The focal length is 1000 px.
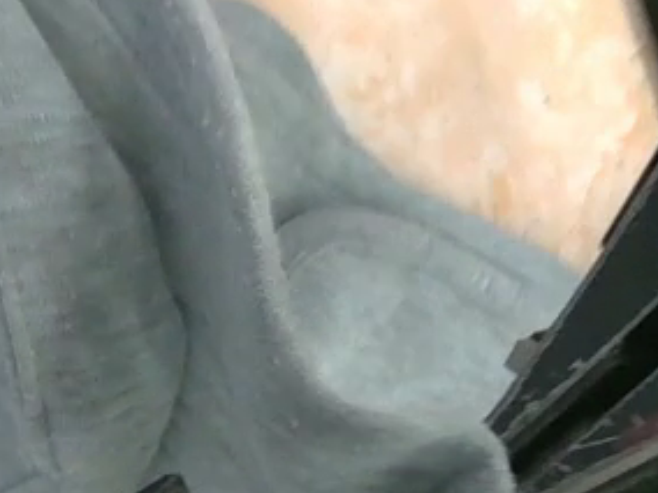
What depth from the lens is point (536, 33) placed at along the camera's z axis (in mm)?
465

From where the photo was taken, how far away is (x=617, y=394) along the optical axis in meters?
0.18

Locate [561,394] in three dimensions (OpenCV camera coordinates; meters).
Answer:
(0.043, 0.027, 0.181)

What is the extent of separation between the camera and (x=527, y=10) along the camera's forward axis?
46.5 cm

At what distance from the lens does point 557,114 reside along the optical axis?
1.532ft

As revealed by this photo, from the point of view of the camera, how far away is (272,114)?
0.36m

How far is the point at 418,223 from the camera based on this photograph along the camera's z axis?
1.296 feet

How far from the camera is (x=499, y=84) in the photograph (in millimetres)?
448

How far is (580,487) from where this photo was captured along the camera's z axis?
6.77 inches

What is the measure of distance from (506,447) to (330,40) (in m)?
0.25

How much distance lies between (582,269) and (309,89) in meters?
0.17

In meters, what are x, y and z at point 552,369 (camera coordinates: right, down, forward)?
(0.042, 0.023, 0.185)

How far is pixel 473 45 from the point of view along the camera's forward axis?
442mm

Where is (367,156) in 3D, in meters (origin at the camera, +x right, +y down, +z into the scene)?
(0.015, -0.033, 0.386)
